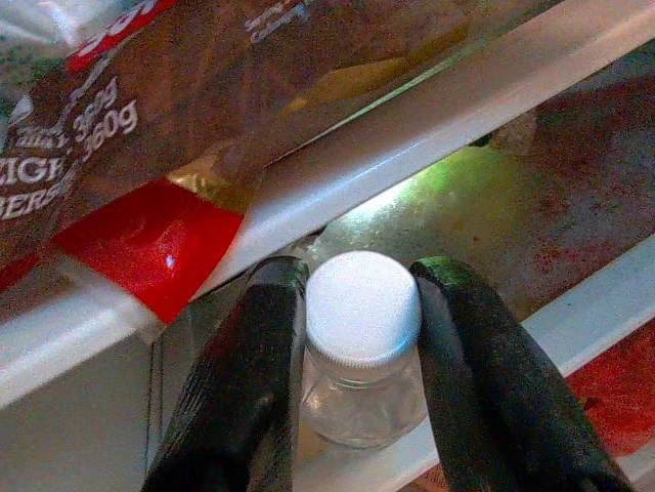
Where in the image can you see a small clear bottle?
(362, 359)

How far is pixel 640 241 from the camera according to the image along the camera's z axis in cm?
22.6

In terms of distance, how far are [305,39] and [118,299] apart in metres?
0.07

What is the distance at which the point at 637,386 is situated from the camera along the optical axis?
286 mm

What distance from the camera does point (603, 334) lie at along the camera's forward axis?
0.644 ft

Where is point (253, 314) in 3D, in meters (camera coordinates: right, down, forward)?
(-0.015, 0.013, 0.078)

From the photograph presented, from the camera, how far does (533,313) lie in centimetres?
22.1

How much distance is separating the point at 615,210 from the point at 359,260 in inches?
8.95

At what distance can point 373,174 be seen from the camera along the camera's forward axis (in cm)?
9.8

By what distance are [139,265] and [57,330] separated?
26 millimetres

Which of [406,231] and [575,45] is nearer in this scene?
[575,45]

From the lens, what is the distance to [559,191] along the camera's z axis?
0.932 ft

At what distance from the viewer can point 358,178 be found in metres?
0.10

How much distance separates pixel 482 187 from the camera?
1.064 ft

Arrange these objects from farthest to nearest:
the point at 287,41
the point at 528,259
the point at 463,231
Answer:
the point at 463,231
the point at 528,259
the point at 287,41

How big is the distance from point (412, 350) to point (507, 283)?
0.18 meters

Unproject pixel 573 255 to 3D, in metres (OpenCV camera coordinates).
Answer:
(0.140, 0.007, 0.238)
